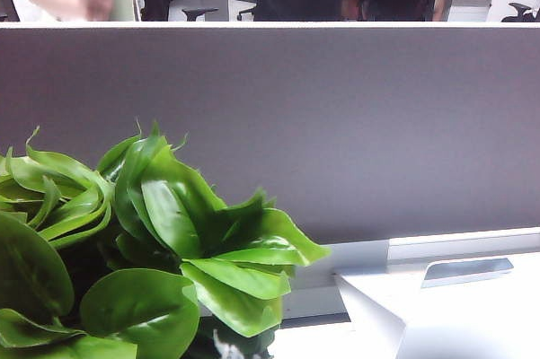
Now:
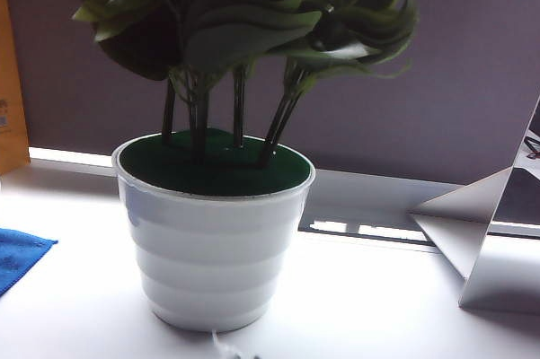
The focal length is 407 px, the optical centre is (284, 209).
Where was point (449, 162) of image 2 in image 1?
[364, 222]
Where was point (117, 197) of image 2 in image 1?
hidden
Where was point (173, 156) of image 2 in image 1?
out of view
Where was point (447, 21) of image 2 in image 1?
[343, 105]
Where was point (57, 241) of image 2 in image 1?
out of view
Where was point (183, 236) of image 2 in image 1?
out of view
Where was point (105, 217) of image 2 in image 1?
out of view
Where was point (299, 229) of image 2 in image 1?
hidden
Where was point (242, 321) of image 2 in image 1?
out of view
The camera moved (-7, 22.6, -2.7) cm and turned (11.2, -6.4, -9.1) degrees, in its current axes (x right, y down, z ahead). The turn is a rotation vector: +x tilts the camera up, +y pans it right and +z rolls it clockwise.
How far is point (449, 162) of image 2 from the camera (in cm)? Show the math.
Same point in image 1: (364, 222)
Lens distortion: small
Corrected for the turn = (364, 222) rotated by (-11.2, 6.4, 9.1) degrees = (406, 322)
Disparity in y = 322 − 162 = 160 px
Pixels from centre = 322 − 209 = 113 px
Depth = (focal length × move down − pixels from centre × move ahead) ÷ disparity = (407 × 22.6 − 113 × (-2.7)) ÷ 160 = (9198.2 − (-305.1)) ÷ 160 = 9503.3 ÷ 160 = 59.4 cm
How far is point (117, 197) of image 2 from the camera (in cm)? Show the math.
Same point in image 1: hidden, so can't triangulate
Estimated depth ≈ 55.1 cm
